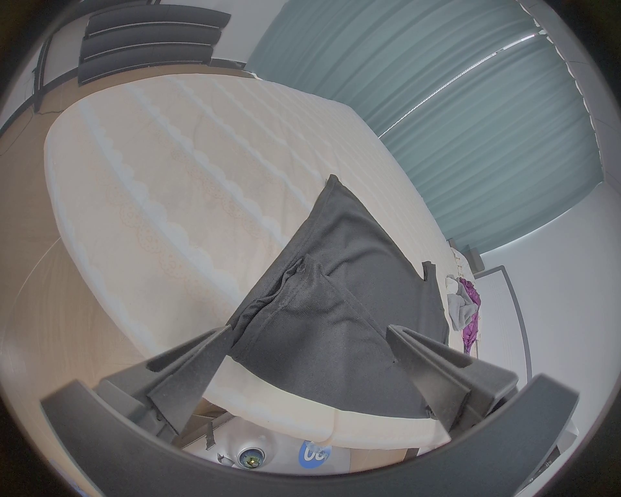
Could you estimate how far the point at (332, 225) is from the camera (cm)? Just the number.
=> 23.9
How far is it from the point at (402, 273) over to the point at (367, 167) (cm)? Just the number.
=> 34.6
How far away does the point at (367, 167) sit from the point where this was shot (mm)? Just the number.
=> 484
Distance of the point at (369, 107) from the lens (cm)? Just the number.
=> 111.0
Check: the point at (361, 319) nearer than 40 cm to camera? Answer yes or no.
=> Yes.
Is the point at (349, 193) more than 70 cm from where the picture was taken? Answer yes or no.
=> No.
